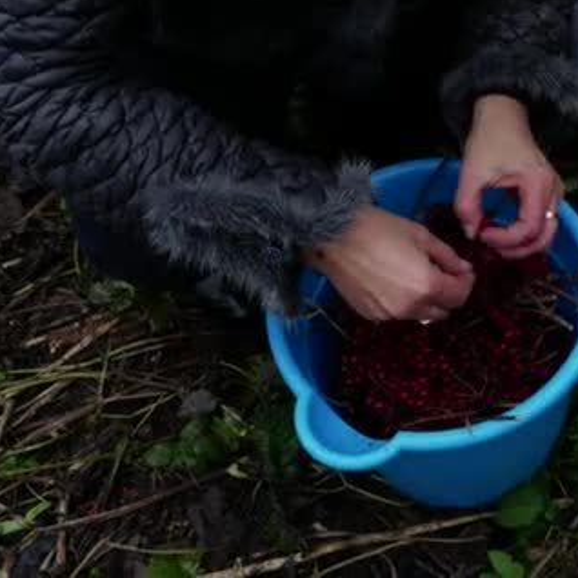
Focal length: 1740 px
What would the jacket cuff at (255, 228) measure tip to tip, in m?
0.18
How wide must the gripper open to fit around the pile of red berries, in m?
0.22
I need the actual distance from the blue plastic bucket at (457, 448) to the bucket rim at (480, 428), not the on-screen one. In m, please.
0.03
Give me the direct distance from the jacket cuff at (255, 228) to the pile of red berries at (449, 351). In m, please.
0.23
